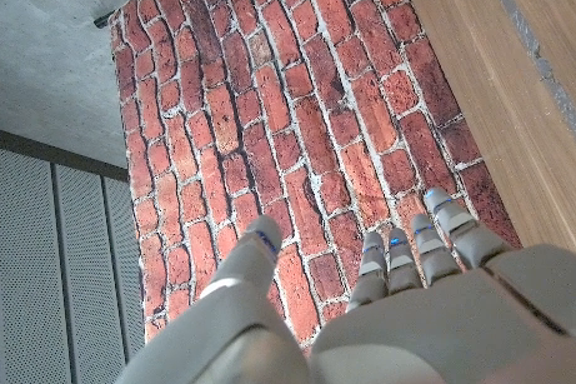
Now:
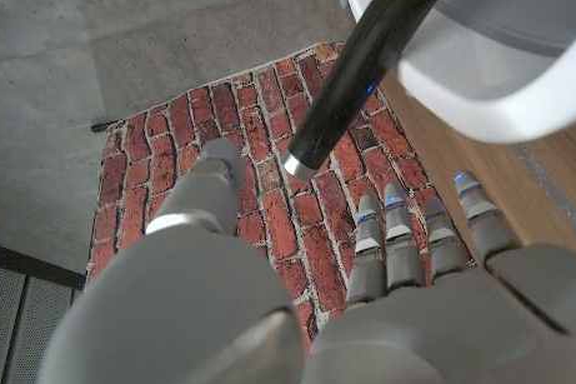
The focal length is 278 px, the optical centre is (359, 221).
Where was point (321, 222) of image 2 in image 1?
[312, 92]
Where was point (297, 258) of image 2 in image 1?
[291, 129]
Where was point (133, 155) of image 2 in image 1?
[136, 47]
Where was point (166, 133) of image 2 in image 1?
[158, 17]
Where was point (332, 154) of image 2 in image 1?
[320, 14]
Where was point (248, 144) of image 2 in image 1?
[235, 17]
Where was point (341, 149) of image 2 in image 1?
[328, 6]
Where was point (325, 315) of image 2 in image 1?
[318, 178]
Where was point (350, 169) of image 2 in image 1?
[338, 29]
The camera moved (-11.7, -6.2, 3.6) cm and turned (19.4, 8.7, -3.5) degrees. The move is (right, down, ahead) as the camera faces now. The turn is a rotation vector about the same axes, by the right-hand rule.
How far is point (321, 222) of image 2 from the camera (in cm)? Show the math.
Same point in image 1: (312, 92)
Lens distortion: small, but non-square pixels can throw off triangulation
Estimated depth ~ 66.2 cm
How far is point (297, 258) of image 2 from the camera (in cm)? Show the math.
Same point in image 1: (291, 129)
Lens distortion: small, but non-square pixels can throw off triangulation
Estimated depth ~ 61.5 cm
